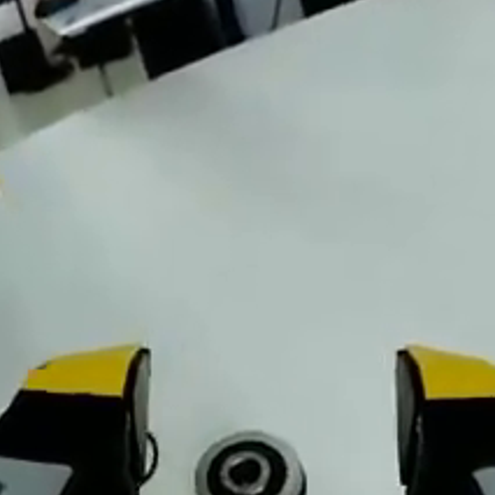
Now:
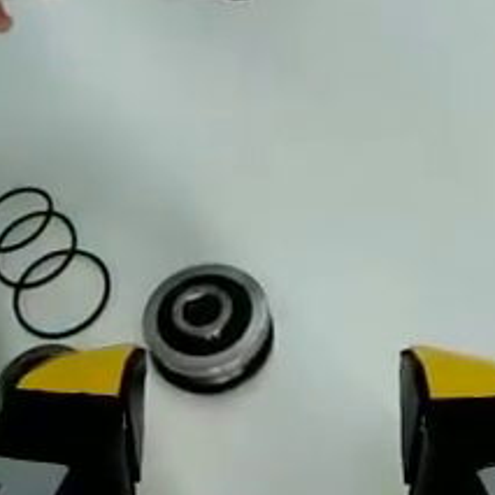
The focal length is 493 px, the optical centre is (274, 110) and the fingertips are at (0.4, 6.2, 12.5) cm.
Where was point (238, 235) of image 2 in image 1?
[254, 389]
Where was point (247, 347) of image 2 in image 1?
out of view
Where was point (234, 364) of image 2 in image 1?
out of view
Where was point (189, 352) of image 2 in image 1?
out of view
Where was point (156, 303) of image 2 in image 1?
[205, 466]
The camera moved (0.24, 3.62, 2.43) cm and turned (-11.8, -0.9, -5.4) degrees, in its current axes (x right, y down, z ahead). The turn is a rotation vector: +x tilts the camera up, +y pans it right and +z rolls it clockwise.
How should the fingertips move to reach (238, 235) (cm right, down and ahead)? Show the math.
Same point in image 1: (254, 389)
Lens distortion: too large to triangulate
Depth by eye ≈ 19.5 cm
Right of the camera ≈ -1.5 cm
Down from the camera ≈ 5.1 cm
From the fingertips = (right, down, depth) − fingertips = (-1.5, 5.1, 19.5) − (0.4, 6.2, 12.5) = (-1.9, -1.1, 7.0) cm
Would the fingertips close on that exact spot? no
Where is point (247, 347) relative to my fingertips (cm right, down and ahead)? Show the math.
Same point in image 1: out of view, so can't triangulate
Depth by eye ≈ 13.8 cm
Right of the camera ≈ -0.8 cm
Down from the camera ≈ 7.2 cm
From the fingertips = (right, down, depth) − fingertips = (-0.8, 7.2, 13.8) − (0.4, 6.2, 12.5) = (-1.2, 1.0, 1.3) cm
Would the fingertips close on that exact spot? maybe
